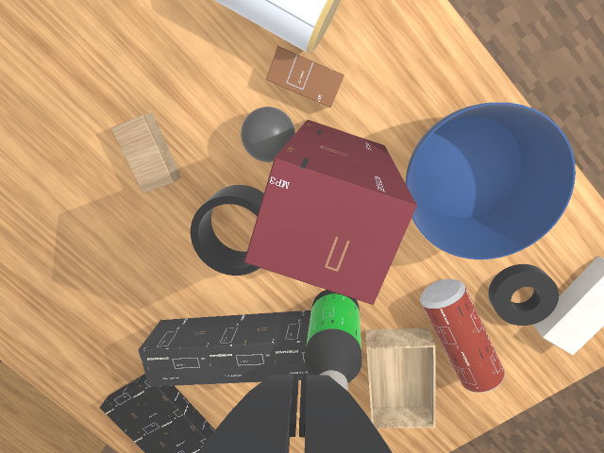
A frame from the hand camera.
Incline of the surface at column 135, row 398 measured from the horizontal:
0°
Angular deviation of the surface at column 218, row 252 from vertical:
0°
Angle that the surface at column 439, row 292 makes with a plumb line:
0°
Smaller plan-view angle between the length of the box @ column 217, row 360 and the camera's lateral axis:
8°
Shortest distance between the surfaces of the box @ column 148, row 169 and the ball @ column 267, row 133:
9.3 centimetres
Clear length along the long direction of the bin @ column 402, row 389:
12.0 centimetres
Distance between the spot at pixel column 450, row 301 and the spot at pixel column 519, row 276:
8.9 centimetres
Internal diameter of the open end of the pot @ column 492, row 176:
14.3 centimetres
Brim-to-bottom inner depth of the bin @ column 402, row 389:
3.5 centimetres
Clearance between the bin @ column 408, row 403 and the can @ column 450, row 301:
0.6 centimetres
